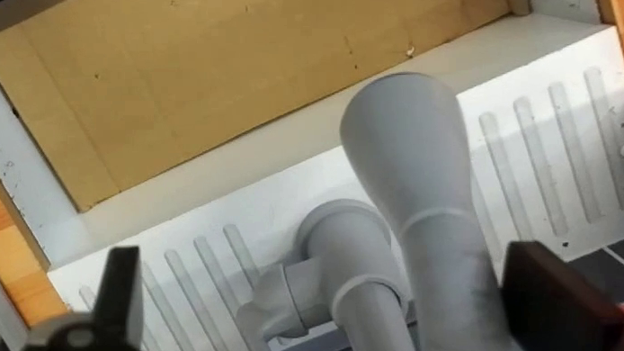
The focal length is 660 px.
(1) The spout seen at (x=450, y=267) from the faucet handle seen at (x=270, y=320), distance?
Solution: 16.8 cm.
(2) The faucet handle seen at (x=270, y=320) — depth?
Solution: 31.9 cm.
(3) Could you estimate how far the spout seen at (x=450, y=267) is from the camera?
Solution: 16.8 cm.
